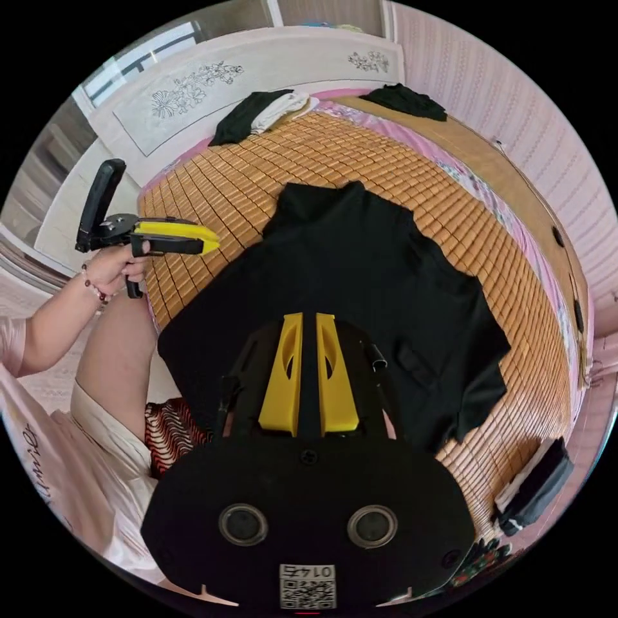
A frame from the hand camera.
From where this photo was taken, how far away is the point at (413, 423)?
~24.5 cm
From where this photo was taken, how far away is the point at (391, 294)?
~29.5 cm
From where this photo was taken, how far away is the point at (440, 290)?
~29.0 cm
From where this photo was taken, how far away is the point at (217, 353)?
~29.4 cm
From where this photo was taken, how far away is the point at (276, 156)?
~40.9 cm
